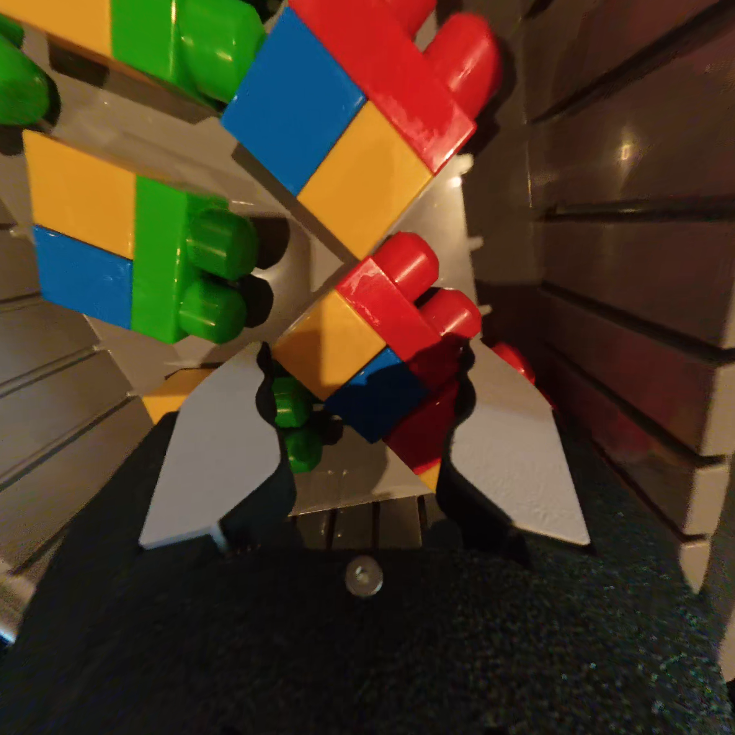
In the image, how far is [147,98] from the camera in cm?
12.6

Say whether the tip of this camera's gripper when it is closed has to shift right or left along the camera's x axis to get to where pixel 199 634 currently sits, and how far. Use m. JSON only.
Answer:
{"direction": "left", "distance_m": 0.023}

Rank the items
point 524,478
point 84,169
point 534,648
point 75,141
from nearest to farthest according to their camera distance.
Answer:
point 534,648 < point 524,478 < point 84,169 < point 75,141

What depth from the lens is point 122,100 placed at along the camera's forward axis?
0.415 ft

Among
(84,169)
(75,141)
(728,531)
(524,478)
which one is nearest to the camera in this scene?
(524,478)

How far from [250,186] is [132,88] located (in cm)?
5.5

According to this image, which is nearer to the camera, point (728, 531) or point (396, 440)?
point (728, 531)

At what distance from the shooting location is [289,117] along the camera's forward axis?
9.6cm

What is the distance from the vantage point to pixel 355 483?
217 mm

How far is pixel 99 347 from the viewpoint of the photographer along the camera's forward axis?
0.176 metres

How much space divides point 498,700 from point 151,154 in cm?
19.8

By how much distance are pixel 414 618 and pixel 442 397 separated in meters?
0.096

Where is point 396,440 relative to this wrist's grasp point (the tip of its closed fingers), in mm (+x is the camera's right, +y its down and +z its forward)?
(14, 46, 4)

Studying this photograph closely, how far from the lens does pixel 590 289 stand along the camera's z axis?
11.2cm

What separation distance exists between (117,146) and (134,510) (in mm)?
156

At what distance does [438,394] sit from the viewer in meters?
0.135

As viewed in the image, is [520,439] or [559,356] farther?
[559,356]

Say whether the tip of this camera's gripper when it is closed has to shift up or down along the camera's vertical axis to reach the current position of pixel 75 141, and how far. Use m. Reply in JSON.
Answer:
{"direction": "up", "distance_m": 0.086}

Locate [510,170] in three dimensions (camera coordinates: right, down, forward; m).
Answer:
(0.061, -0.084, 0.131)

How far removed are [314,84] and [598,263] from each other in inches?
4.19

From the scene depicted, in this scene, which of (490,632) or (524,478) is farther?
(524,478)

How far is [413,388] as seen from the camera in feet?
0.438

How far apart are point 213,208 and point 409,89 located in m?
0.083

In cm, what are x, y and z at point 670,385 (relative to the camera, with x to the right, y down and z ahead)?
(8.5, 0.5, 8.6)

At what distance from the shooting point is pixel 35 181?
0.369ft

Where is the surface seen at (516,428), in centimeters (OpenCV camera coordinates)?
(3.9, 1.6, 8.1)

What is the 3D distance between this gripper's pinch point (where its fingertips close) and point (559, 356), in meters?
0.092
